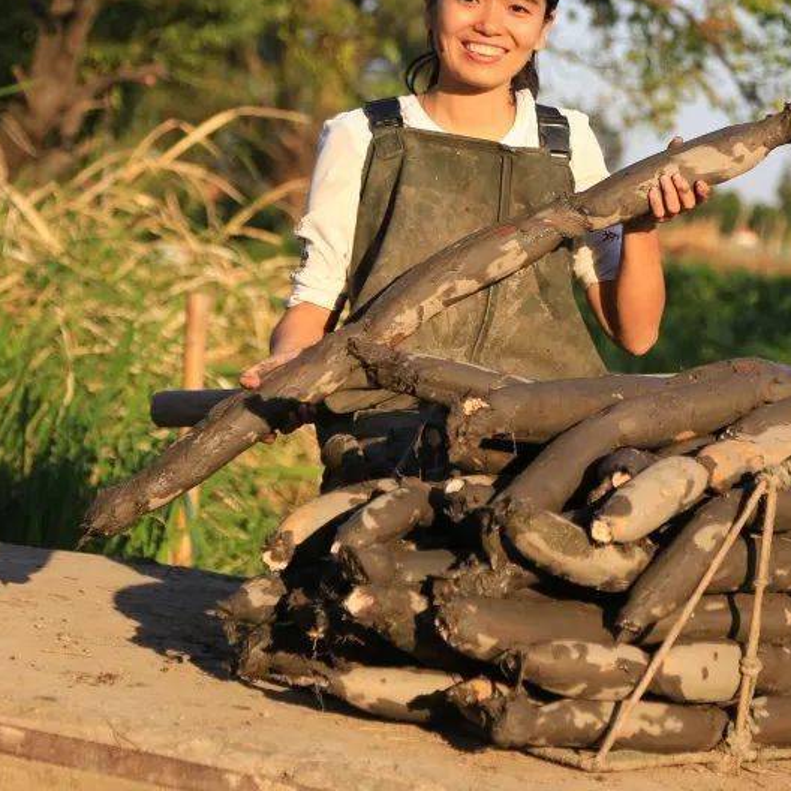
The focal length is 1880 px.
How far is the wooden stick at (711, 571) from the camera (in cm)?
270.5
